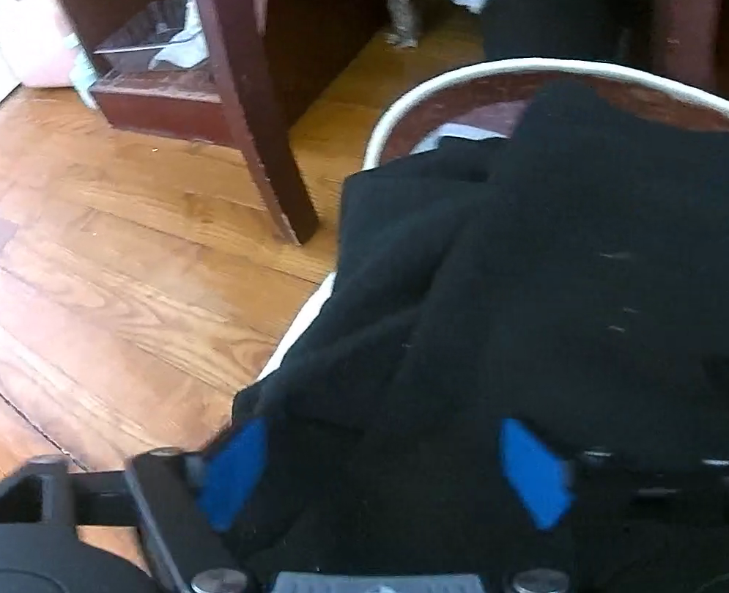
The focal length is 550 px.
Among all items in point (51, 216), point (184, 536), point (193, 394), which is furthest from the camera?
point (51, 216)

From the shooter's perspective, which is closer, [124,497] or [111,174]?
[124,497]

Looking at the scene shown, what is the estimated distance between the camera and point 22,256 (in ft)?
2.142

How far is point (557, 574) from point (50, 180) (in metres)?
0.882

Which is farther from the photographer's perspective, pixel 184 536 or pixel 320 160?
pixel 320 160

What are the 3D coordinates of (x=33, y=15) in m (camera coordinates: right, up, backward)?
(-0.620, 0.535, -0.788)

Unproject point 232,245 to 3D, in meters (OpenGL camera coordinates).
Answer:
(-0.147, 0.057, -0.596)

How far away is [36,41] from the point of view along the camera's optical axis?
83.3 cm

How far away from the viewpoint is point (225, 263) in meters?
0.583

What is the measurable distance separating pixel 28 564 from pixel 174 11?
0.895 meters

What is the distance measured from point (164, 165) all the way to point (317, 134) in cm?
21.6

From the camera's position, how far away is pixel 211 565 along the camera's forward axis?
66 millimetres

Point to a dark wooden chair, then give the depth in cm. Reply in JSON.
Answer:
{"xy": [240, 35], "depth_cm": 43.8}

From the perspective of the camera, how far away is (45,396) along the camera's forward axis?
0.514 metres

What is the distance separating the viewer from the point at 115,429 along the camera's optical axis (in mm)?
485

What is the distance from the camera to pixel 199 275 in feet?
1.898

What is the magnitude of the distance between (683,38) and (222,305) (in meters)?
0.475

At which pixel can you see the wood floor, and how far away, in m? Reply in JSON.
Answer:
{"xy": [42, 299], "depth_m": 0.599}

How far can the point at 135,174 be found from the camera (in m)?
0.705

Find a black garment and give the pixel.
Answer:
[592,255]
